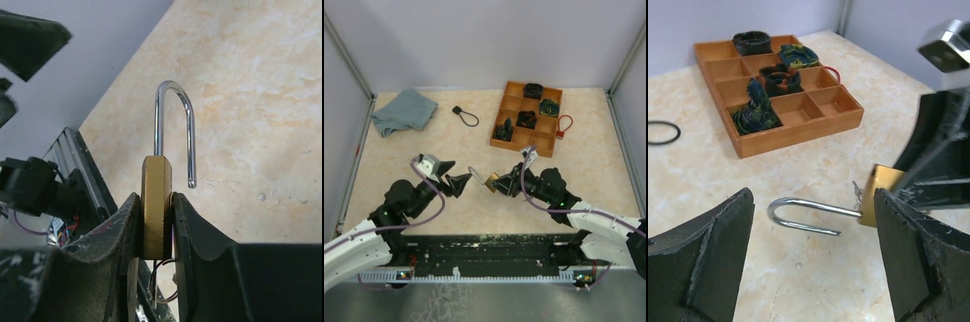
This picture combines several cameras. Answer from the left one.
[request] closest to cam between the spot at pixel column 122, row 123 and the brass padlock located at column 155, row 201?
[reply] The brass padlock located at column 155, row 201.
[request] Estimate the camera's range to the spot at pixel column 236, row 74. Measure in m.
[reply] 0.385 m, roughly.
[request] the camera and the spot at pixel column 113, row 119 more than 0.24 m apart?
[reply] Yes.
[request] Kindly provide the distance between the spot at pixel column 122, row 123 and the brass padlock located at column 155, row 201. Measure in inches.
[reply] About 17.7 in, straight-line.
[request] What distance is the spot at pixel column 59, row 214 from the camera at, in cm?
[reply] 47.2 cm from the camera.
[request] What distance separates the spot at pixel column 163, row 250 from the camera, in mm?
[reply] That's 113 mm.
